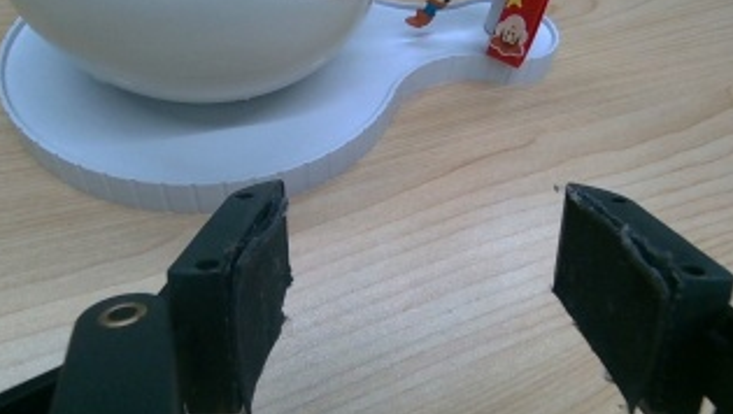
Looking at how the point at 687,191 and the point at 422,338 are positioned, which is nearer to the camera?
the point at 422,338

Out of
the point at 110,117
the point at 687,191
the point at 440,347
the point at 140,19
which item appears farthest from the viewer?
the point at 687,191

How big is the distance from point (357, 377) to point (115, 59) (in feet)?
0.401

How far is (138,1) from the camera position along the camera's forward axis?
136mm

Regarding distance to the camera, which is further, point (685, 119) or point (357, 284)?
point (685, 119)

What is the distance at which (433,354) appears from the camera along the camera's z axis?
0.530 feet

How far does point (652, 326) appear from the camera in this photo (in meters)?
0.071

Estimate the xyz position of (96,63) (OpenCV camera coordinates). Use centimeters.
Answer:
(-8.6, -4.6, 16.0)

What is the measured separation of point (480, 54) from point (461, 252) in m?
0.108

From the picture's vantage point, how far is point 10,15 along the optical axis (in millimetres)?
243

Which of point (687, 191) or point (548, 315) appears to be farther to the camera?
point (687, 191)

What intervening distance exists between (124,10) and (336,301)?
0.107 m

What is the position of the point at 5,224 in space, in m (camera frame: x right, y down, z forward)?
(-0.123, 0.006, 0.174)

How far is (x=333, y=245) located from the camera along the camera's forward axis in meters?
0.183

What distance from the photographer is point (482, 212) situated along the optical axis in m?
0.199

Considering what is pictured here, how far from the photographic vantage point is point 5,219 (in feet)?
0.573

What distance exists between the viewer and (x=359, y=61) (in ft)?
0.750

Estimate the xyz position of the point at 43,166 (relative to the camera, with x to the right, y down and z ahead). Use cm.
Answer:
(-12.0, -1.5, 18.8)

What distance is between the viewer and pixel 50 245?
0.171 meters

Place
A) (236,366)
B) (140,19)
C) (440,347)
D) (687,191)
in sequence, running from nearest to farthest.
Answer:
1. (236,366)
2. (140,19)
3. (440,347)
4. (687,191)

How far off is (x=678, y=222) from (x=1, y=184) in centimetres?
26.3

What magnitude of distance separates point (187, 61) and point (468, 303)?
12.0cm
